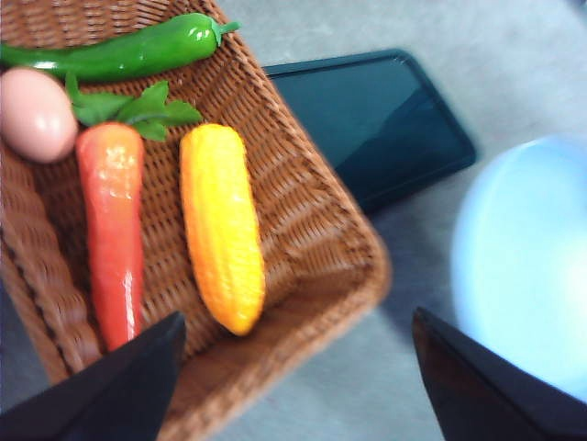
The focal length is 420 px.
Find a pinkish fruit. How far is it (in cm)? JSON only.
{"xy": [36, 112], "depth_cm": 24.5}
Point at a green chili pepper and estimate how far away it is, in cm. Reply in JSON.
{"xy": [129, 55], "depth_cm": 29.6}
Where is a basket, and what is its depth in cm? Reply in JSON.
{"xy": [316, 243], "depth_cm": 29.9}
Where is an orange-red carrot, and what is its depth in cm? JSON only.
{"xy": [113, 231], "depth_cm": 24.0}
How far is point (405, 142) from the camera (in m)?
0.435
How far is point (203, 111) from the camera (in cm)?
33.6
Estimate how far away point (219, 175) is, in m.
0.264
